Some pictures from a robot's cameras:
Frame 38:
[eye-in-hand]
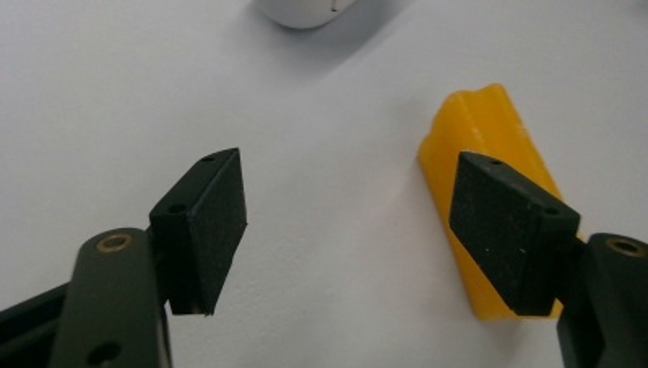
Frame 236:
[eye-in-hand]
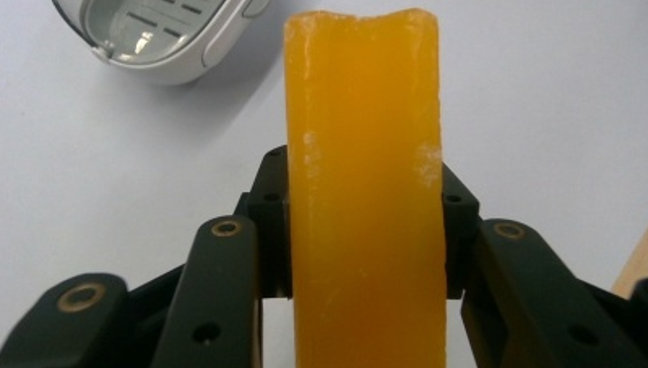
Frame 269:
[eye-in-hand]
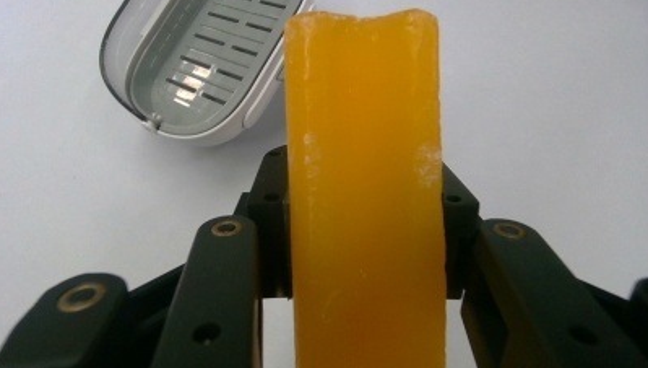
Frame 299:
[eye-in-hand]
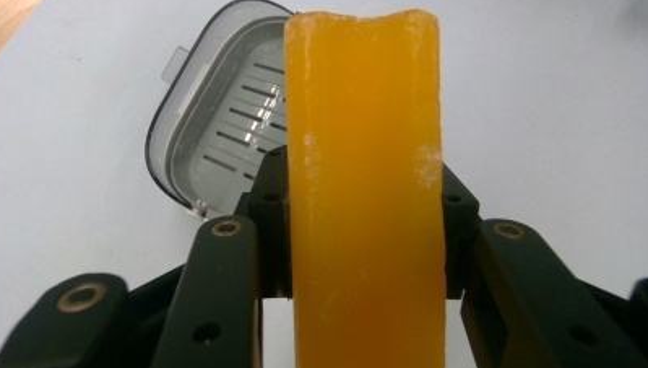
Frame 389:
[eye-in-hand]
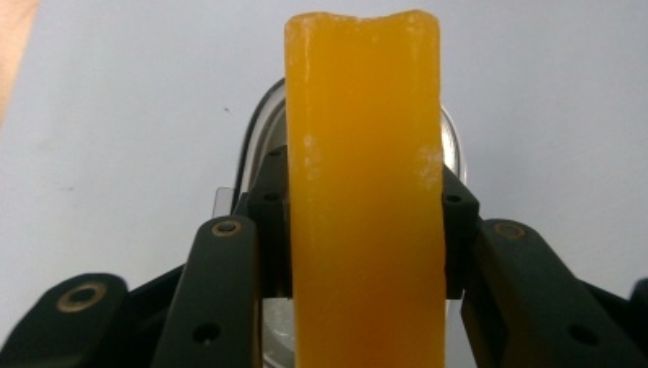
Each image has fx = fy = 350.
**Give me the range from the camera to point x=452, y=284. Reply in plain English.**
The distance between the lens and point x=452, y=284 is 86 millimetres.

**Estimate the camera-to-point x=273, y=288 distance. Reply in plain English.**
Along the camera's viewing axis, point x=273, y=288 is 86 millimetres out.

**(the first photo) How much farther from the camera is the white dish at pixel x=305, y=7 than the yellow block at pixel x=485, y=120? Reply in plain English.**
How much farther the white dish at pixel x=305, y=7 is than the yellow block at pixel x=485, y=120 from the camera: 55 millimetres.

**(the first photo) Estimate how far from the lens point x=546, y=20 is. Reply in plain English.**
The depth of point x=546, y=20 is 283 millimetres.

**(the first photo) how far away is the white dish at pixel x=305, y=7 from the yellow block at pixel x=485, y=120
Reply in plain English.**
A straight line from the yellow block at pixel x=485, y=120 to the white dish at pixel x=305, y=7 would be 133 millimetres long.

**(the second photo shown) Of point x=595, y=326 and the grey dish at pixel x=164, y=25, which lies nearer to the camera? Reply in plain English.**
Out of point x=595, y=326 and the grey dish at pixel x=164, y=25, closest to the camera is point x=595, y=326.

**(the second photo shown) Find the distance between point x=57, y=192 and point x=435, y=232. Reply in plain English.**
Between point x=57, y=192 and point x=435, y=232, the distance is 227 millimetres.

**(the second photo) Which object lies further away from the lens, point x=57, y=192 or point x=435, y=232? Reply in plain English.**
Of the two, point x=57, y=192 and point x=435, y=232, the farther is point x=57, y=192.

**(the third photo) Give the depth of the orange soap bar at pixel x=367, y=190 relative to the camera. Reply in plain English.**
Relative to the camera, the orange soap bar at pixel x=367, y=190 sits at a depth of 77 millimetres.

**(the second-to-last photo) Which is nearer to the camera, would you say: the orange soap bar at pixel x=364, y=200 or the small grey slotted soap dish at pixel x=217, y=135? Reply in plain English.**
Between the orange soap bar at pixel x=364, y=200 and the small grey slotted soap dish at pixel x=217, y=135, the one closer to the camera is the orange soap bar.

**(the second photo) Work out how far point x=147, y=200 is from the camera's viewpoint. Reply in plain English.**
The range from the camera to point x=147, y=200 is 210 millimetres.

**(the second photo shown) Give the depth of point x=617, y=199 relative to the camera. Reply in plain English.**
The estimated depth of point x=617, y=199 from the camera is 217 millimetres.

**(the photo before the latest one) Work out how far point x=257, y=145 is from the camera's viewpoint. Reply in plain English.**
Point x=257, y=145 appears at a camera distance of 193 millimetres.

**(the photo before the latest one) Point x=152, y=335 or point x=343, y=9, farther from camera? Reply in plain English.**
Out of point x=152, y=335 and point x=343, y=9, the one further from the camera is point x=343, y=9.

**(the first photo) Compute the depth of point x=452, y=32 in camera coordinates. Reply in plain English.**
Point x=452, y=32 sits 275 millimetres from the camera.

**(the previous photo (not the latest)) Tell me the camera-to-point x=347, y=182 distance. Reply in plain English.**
Point x=347, y=182 has a depth from the camera of 77 millimetres.

